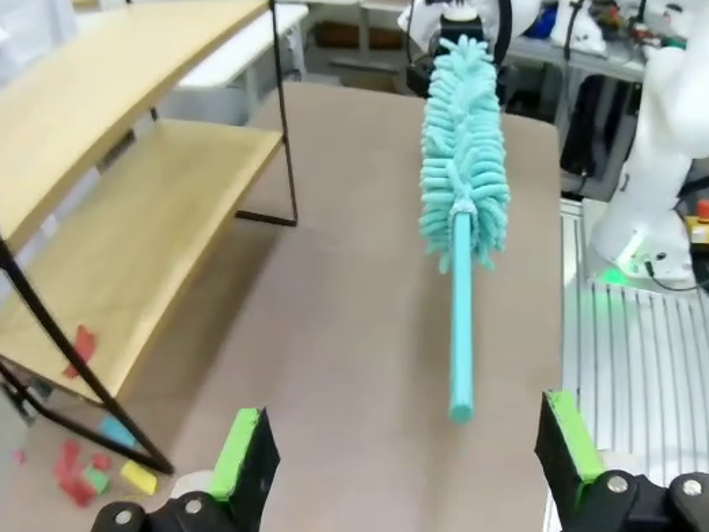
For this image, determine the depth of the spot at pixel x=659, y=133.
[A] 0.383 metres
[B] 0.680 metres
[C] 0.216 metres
[B] 0.680 metres
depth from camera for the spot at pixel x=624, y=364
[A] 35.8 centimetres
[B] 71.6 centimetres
[B] 71.6 centimetres
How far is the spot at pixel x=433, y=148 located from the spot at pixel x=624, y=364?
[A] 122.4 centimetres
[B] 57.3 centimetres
[B] 57.3 centimetres
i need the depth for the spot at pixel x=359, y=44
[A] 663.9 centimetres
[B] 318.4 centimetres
[B] 318.4 centimetres
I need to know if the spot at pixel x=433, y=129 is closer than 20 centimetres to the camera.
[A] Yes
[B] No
[B] No
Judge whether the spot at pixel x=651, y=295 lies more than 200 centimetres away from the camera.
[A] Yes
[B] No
[B] No
